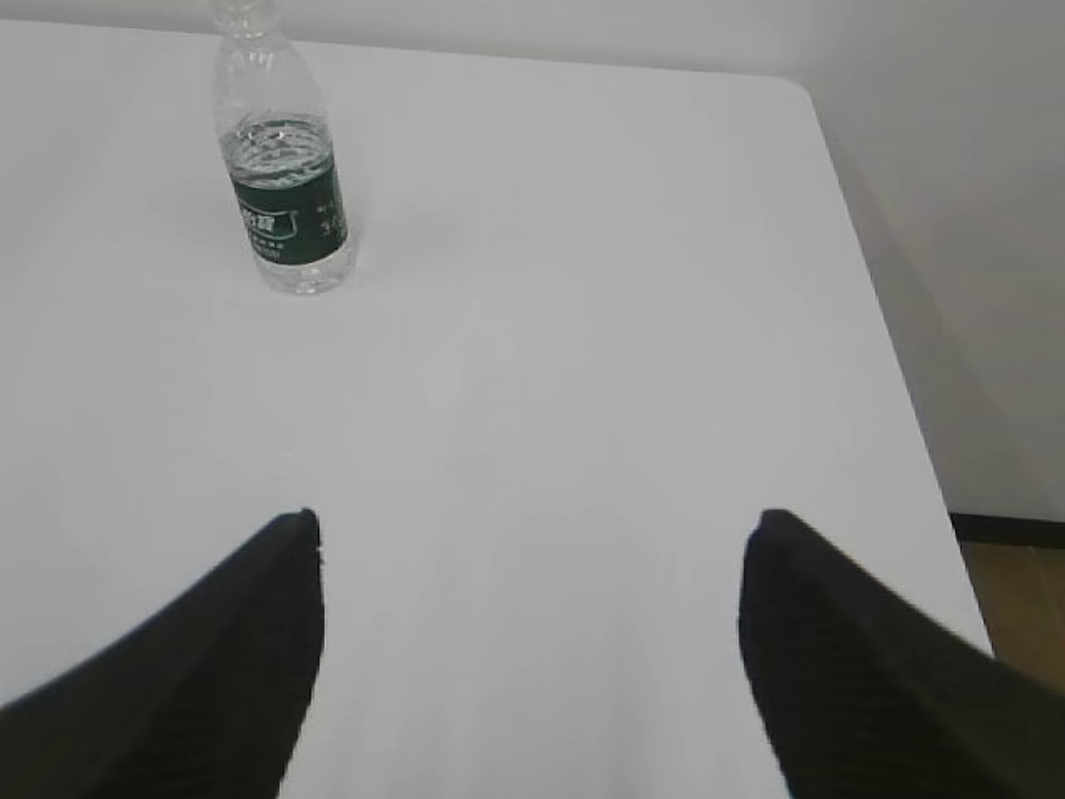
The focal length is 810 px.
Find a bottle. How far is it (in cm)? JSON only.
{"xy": [272, 129], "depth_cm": 43.0}
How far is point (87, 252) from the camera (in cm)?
51.4
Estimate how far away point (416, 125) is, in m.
0.63
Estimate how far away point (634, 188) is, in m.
0.59
